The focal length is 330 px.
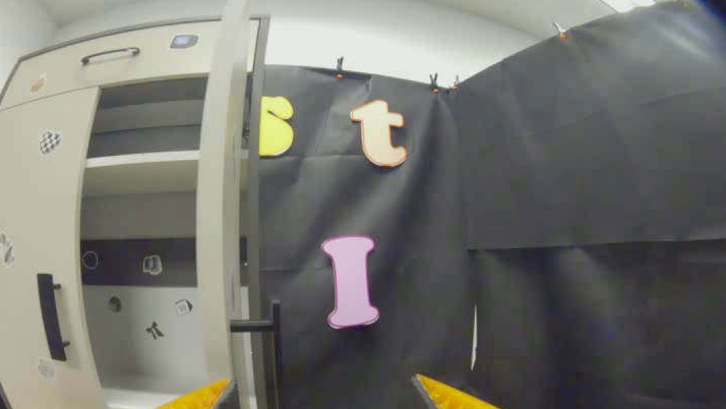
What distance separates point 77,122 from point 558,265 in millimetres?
1167

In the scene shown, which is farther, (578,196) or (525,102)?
(525,102)

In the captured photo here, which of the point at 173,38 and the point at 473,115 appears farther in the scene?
the point at 473,115

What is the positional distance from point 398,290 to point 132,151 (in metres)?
0.932

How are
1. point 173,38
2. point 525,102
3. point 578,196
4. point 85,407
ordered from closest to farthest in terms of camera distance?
point 85,407 < point 173,38 < point 578,196 < point 525,102

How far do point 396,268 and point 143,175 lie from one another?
0.836 m

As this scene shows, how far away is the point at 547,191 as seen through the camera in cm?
87.9

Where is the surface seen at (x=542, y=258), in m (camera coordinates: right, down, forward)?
(0.550, 0.160, 0.874)

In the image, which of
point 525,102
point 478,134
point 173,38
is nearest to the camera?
point 173,38

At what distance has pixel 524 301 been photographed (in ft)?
2.991

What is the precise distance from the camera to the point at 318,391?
90.7cm

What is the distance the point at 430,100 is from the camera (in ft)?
4.310

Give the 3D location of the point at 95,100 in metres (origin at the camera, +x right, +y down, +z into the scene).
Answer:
(-0.418, -0.223, 0.376)

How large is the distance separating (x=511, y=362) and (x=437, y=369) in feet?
0.953

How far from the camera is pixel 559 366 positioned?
72.3 cm

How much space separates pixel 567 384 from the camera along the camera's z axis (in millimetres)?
676

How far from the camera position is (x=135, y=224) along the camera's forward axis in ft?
2.138

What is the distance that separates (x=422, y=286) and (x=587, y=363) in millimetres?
636

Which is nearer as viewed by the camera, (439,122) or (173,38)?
(173,38)

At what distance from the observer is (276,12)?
1.279 m

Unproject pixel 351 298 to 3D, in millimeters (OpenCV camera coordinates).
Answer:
(-33, 336, 993)

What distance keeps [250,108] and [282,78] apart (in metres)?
0.833

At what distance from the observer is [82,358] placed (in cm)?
29.0
